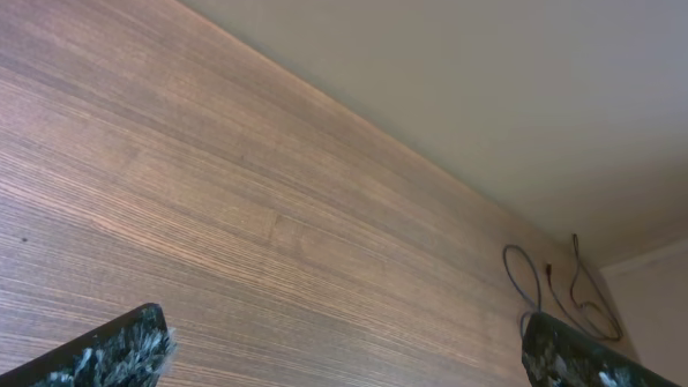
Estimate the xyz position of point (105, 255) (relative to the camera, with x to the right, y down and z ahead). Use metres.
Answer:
(-0.203, 0.053, 0.319)

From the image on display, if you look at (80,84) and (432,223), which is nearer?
(80,84)

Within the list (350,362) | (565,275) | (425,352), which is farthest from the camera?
(565,275)

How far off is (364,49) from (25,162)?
1.505 ft

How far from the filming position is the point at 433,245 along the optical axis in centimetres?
60.6

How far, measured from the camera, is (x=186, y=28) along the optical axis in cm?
52.2

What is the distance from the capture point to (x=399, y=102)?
66.6 cm

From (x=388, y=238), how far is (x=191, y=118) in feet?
1.014

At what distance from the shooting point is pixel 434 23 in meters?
0.559

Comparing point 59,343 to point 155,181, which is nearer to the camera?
point 59,343

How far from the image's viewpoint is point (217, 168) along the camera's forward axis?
1.421 feet

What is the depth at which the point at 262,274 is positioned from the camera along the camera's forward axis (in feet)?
1.307

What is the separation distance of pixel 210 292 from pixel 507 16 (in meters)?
0.545

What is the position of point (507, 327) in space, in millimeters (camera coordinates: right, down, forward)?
(271, 222, 612)

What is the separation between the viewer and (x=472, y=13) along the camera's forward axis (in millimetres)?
544

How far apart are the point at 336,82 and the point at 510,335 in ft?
1.682

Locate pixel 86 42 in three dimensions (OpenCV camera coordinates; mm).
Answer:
(-285, -167, 415)

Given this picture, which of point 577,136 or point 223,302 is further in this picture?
point 577,136

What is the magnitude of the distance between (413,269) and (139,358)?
0.492 m

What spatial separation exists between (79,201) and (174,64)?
0.226 metres

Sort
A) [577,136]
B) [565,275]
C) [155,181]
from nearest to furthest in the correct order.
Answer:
1. [155,181]
2. [577,136]
3. [565,275]

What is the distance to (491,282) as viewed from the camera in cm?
65.0

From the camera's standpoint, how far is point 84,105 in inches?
14.85
